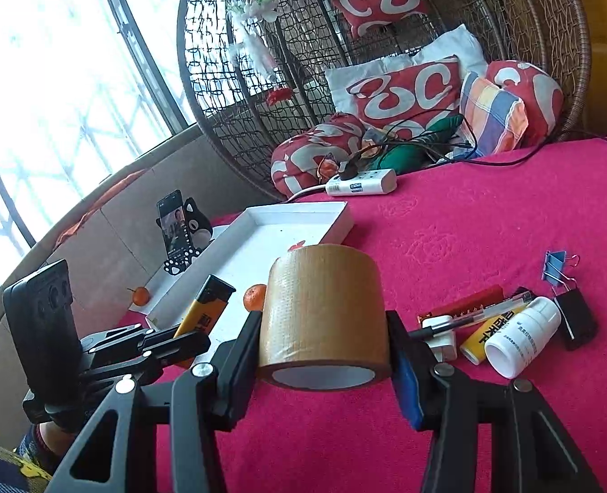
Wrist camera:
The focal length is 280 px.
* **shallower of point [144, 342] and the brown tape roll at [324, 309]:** the brown tape roll at [324, 309]
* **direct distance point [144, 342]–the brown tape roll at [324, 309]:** 176 millimetres
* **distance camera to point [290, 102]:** 872 millimetres
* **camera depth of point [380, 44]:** 821 millimetres
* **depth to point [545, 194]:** 246 millimetres
